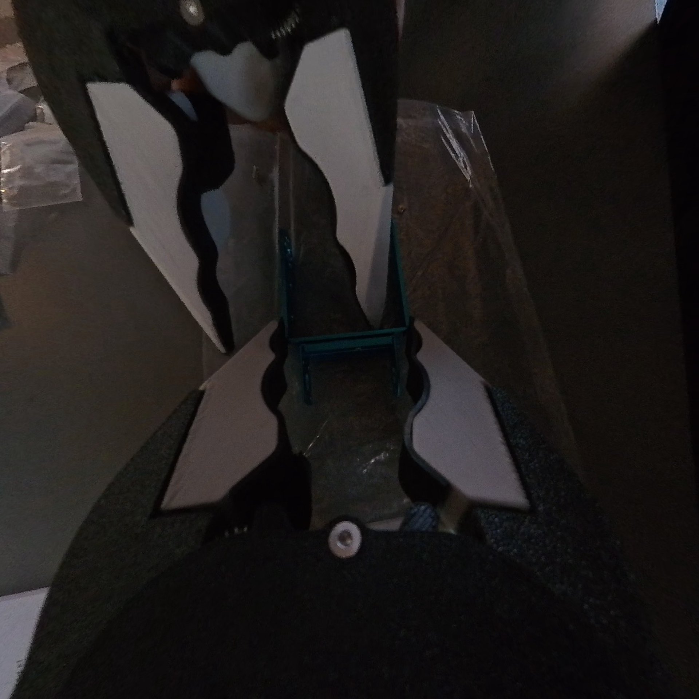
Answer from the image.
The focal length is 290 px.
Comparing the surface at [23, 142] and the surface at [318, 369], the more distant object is the surface at [23, 142].
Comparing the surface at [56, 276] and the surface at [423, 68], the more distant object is the surface at [423, 68].
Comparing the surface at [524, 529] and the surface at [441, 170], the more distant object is the surface at [441, 170].
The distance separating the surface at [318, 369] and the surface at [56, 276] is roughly 15.9 centimetres.
